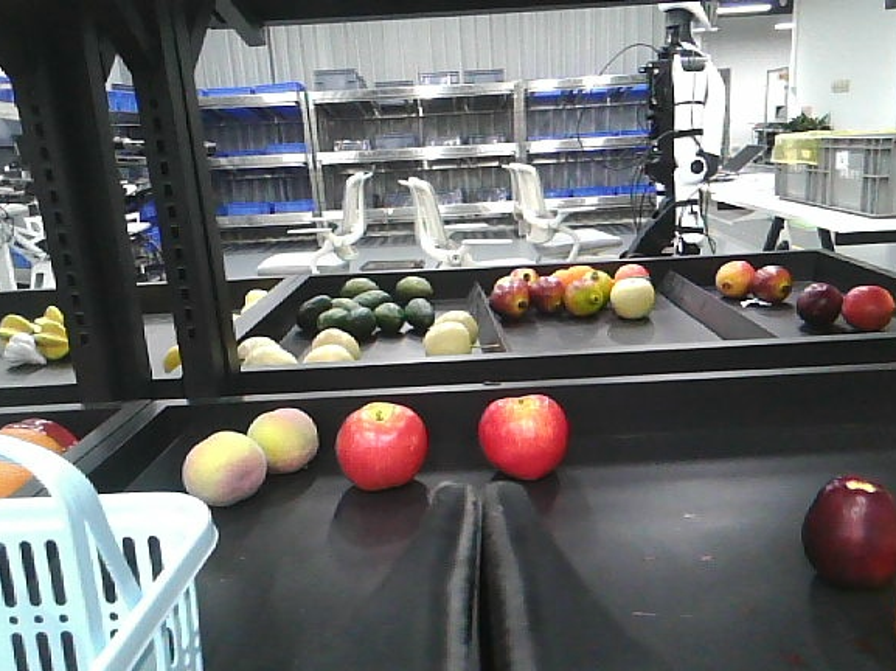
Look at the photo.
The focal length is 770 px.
Which word, left or right, makes 'the handle is not to the ___ of the gripper' false from the camera's view?

left

If I tell the robot to shift its gripper leftward in the camera frame, will that help it reach the handle?

yes

